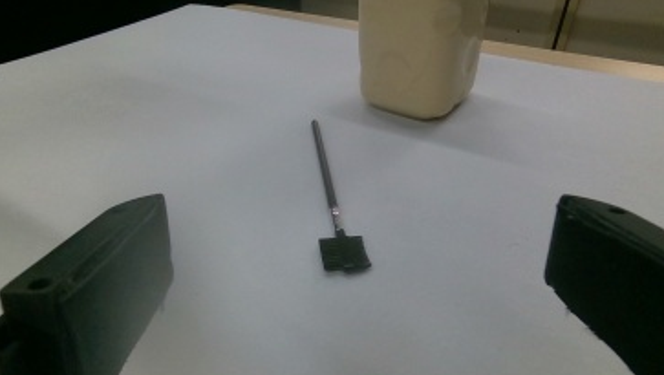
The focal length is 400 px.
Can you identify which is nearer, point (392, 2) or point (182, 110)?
point (392, 2)

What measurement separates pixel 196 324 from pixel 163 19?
1.916ft

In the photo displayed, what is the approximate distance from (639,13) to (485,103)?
1201 millimetres

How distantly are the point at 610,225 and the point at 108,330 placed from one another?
0.089 m

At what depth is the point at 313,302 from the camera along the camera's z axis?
0.643 feet

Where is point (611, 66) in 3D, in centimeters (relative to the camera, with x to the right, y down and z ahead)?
(30.6, -13.2, 43.8)

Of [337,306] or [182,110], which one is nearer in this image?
[337,306]

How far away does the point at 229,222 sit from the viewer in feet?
0.801

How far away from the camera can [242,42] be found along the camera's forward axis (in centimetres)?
50.5

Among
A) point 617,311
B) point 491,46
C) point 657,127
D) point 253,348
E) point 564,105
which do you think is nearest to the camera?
point 617,311

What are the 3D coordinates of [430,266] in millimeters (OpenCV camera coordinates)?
(52, 41, 211)

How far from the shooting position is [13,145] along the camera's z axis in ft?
1.089

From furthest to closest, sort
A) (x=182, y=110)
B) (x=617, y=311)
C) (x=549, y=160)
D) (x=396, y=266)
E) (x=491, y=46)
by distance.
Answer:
(x=491, y=46), (x=182, y=110), (x=549, y=160), (x=396, y=266), (x=617, y=311)

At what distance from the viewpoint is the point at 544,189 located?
25.4 centimetres

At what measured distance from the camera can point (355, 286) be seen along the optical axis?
203 mm

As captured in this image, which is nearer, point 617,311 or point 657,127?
point 617,311

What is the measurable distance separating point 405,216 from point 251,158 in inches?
4.95

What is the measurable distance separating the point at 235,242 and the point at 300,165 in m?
0.082

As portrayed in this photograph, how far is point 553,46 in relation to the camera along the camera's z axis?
4.415 feet

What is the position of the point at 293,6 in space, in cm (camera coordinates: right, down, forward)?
(-13.9, -65.4, 141.5)

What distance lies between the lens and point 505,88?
0.365 meters

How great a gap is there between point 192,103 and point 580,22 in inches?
53.15

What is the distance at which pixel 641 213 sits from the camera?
23.3 cm
